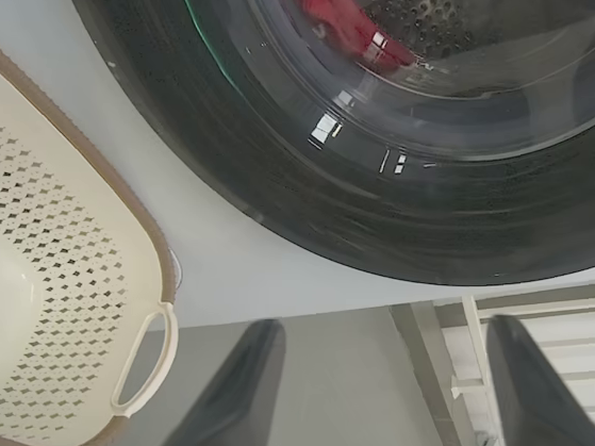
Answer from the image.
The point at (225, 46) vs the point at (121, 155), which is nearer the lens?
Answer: point at (225, 46)
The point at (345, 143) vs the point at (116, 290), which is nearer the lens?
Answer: point at (345, 143)
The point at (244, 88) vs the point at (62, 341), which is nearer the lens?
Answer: point at (244, 88)
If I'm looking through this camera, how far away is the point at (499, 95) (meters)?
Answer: 0.393
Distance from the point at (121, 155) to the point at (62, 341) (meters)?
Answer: 0.188
